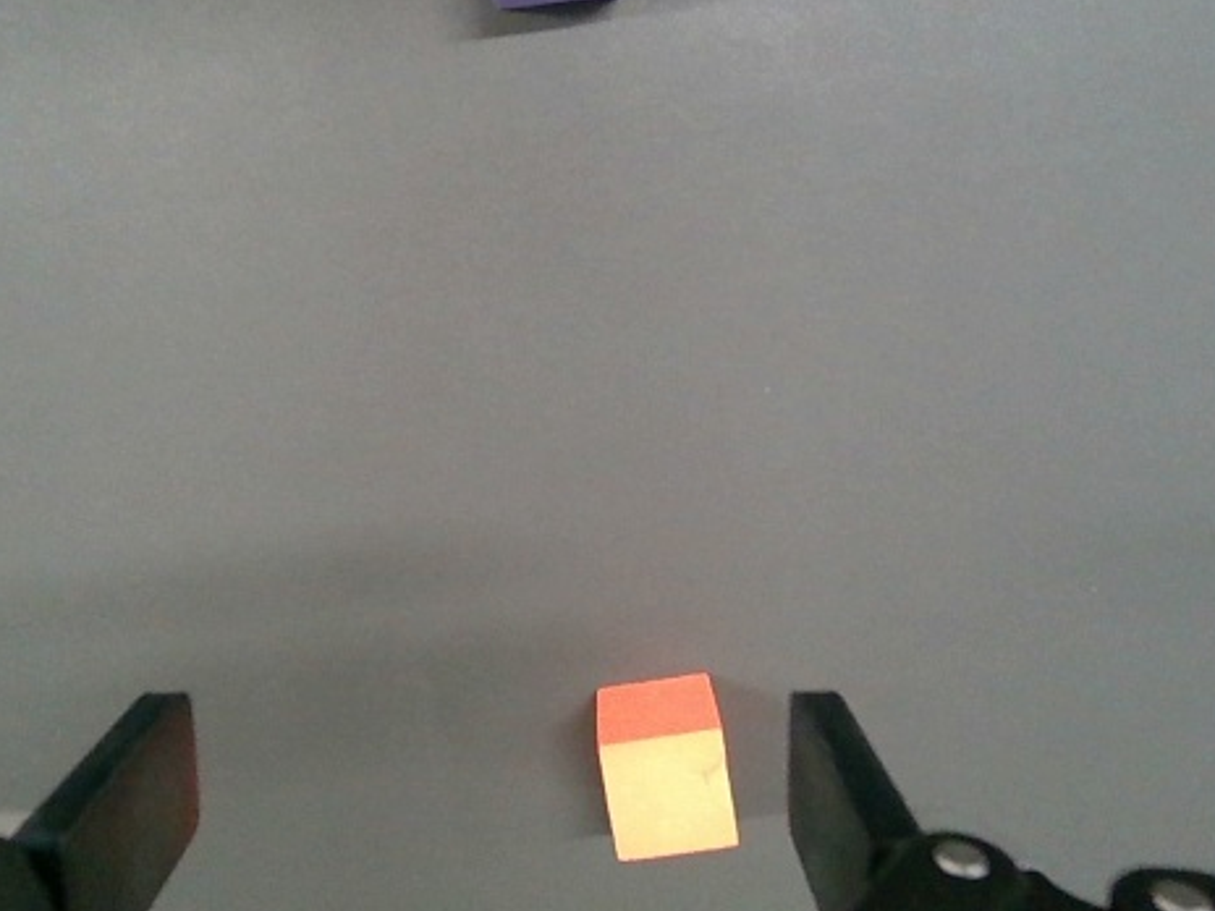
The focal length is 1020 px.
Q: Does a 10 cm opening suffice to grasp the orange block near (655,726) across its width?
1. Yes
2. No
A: 1
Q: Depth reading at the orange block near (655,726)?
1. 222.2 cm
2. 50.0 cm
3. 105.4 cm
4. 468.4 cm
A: 2
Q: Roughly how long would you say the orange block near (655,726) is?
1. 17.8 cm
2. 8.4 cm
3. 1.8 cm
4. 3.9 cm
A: 2
